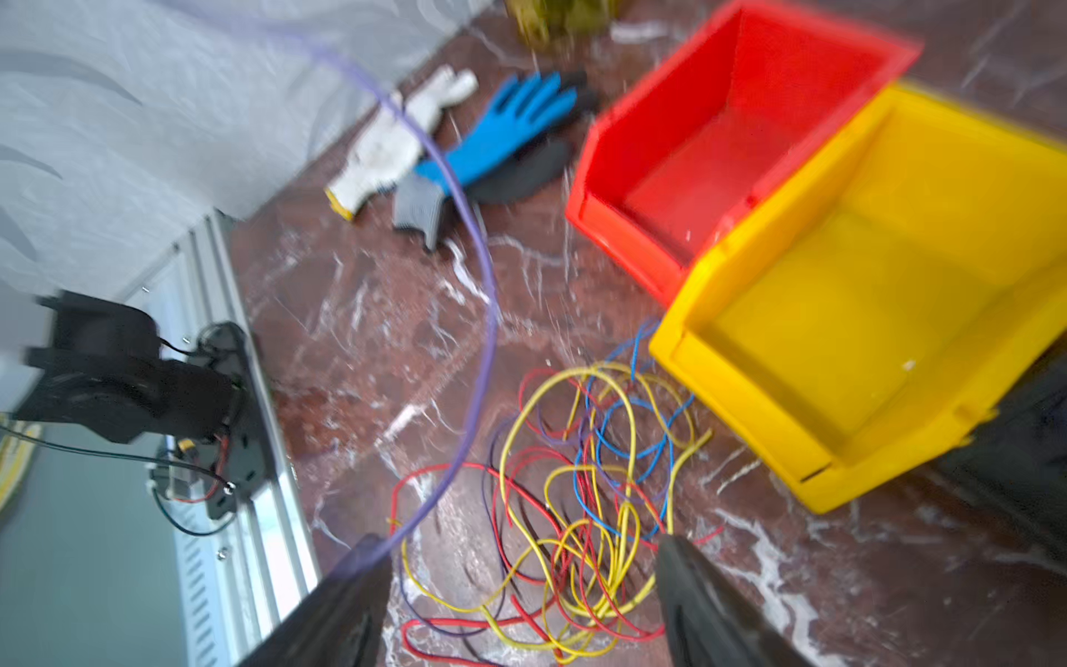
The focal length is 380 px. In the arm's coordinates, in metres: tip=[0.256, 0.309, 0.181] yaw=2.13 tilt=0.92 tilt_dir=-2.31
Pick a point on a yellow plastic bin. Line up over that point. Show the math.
Yellow plastic bin: pixel (853, 327)
Spot straight below the gripper: (609, 527)
Offset right in the picture: about 0.161 m
Offset up in the picture: about 0.110 m
Picture right, in the arm's axes = (cos(yaw), sin(yaw)) = (cos(2.13), sin(2.13)) = (-0.531, 0.848)
Picture up, in the arm's axes = (-sin(yaw), cos(yaw)) = (-0.848, -0.531)
Move = offset right * picture right + offset up * picture up = 0.161 * (-0.531, 0.848) + 0.110 * (-0.848, -0.531) = (-0.179, 0.078) m
Goal = tip + move = (0.256, 0.309) + (-0.179, 0.078) = (0.077, 0.387) m
Distance to move = sqrt((-0.179)^2 + 0.078^2) = 0.195 m
Already lined up (within 0.02 m)? 0.195 >= 0.02, so no
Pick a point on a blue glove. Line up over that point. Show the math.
Blue glove: pixel (528, 107)
Spot straight below the gripper: (609, 527)
Offset right in the picture: about -0.047 m
Offset up in the picture: about 0.348 m
Picture right, in the arm's axes = (cos(yaw), sin(yaw)) = (cos(2.13), sin(2.13)) = (-0.531, 0.848)
Picture up, in the arm's axes = (-sin(yaw), cos(yaw)) = (-0.848, -0.531)
Move = offset right * picture right + offset up * picture up = -0.047 * (-0.531, 0.848) + 0.348 * (-0.848, -0.531) = (-0.270, -0.225) m
Goal = tip + move = (0.256, 0.309) + (-0.270, -0.225) = (-0.014, 0.084) m
Distance to move = sqrt((-0.270)^2 + (-0.225)^2) = 0.351 m
Already lined up (within 0.02 m)? 0.351 >= 0.02, so no
